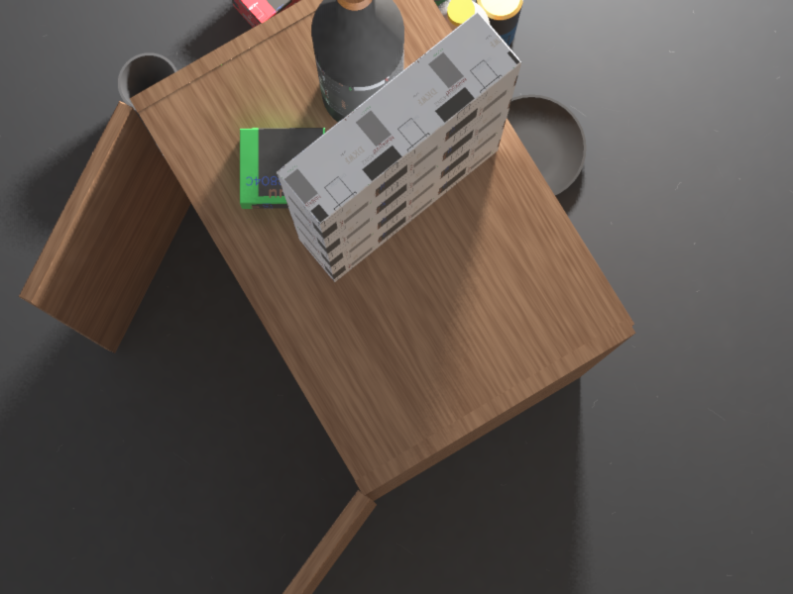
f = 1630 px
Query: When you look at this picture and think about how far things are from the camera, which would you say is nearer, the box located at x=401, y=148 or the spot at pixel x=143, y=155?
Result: box located at x=401, y=148
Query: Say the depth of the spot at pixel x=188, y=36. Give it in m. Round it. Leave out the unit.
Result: 2.0
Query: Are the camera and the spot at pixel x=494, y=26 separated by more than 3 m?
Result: no
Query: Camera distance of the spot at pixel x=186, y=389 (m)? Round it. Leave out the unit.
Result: 1.9
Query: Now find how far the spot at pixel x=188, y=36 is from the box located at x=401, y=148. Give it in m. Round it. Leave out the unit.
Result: 0.8
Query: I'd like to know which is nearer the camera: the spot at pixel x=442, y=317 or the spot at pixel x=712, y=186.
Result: spot at pixel x=442, y=317
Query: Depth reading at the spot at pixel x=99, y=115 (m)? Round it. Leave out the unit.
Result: 2.0
